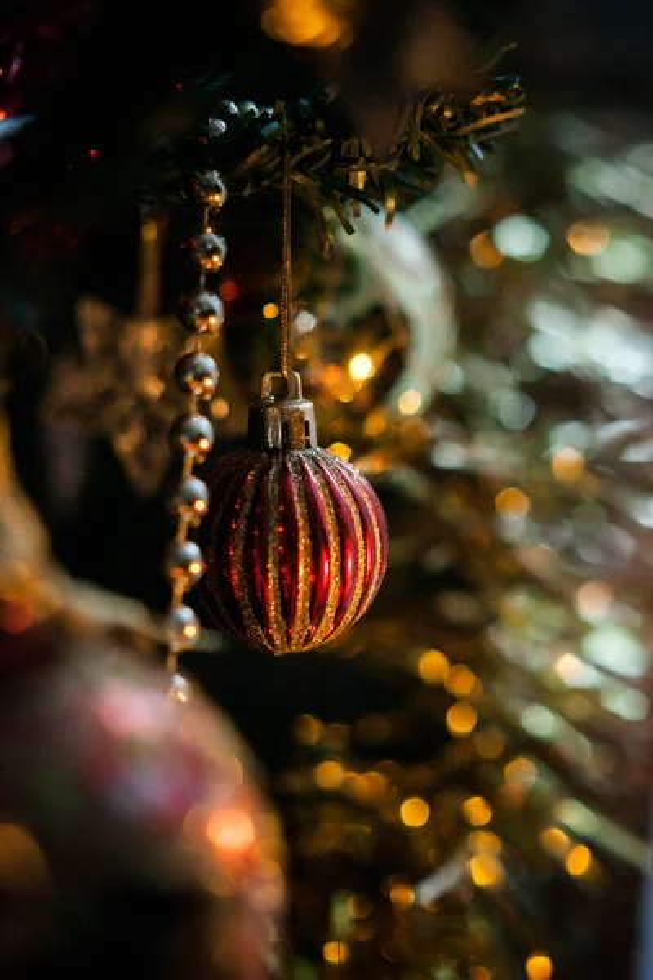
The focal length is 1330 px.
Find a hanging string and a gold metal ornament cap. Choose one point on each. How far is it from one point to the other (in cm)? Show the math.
Hanging string: at (286, 276), depth ≈ 25.6 cm
Gold metal ornament cap: at (281, 415), depth ≈ 25.7 cm
Difference across the image ≈ 2.7 cm
Depth difference = 25.7 - 25.6 = 0.1 cm
Straight-line distance = √(difference across the image² + depth difference²) = √(2.7² + 0.1²) = 2.7 cm
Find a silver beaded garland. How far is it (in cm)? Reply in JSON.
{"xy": [193, 420], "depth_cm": 23.2}
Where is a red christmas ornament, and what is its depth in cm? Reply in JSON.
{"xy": [289, 533], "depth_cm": 24.4}
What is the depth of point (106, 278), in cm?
33.5
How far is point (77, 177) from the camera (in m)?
0.253
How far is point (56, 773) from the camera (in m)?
0.326
